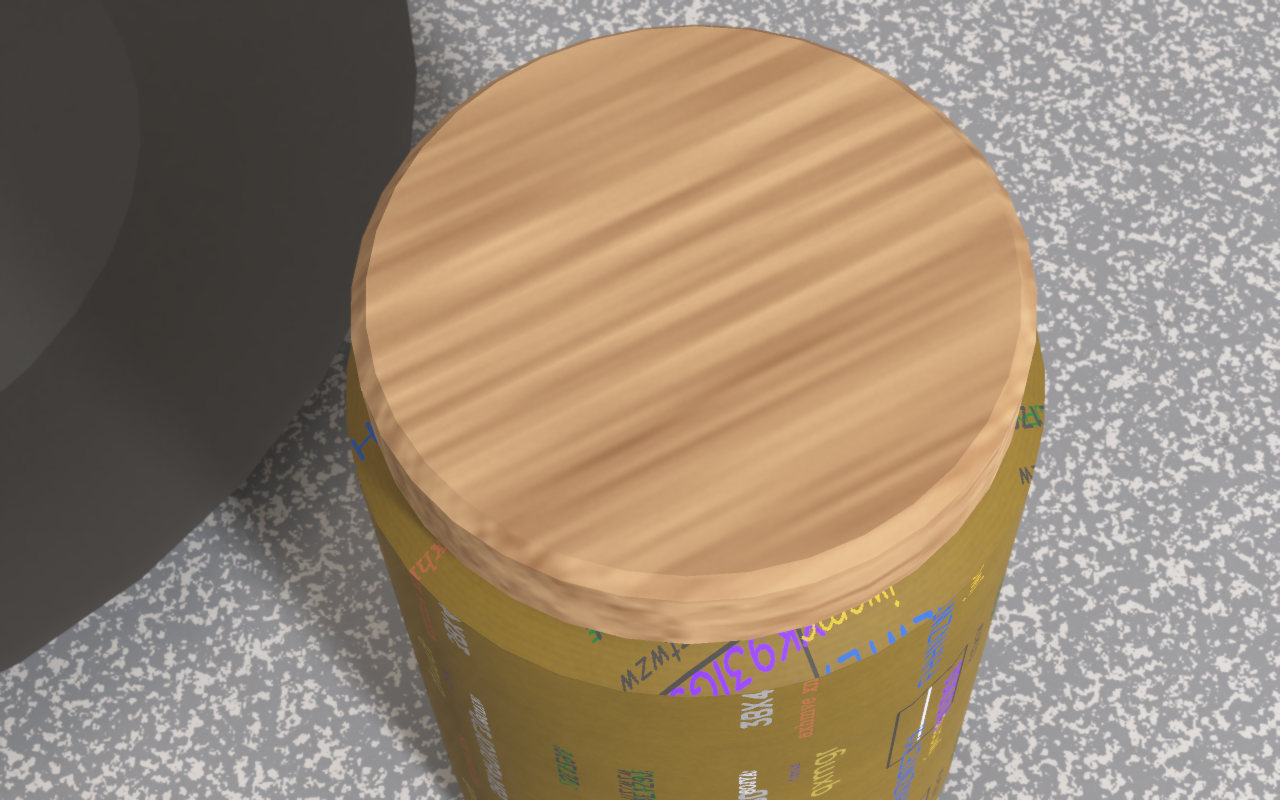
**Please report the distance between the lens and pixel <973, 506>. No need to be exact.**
0.23 m

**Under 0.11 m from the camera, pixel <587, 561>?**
no

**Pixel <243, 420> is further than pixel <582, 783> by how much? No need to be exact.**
0.09 m

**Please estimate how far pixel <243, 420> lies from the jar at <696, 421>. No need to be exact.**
0.15 m

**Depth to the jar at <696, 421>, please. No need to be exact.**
0.22 m

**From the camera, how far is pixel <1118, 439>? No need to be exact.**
0.36 m

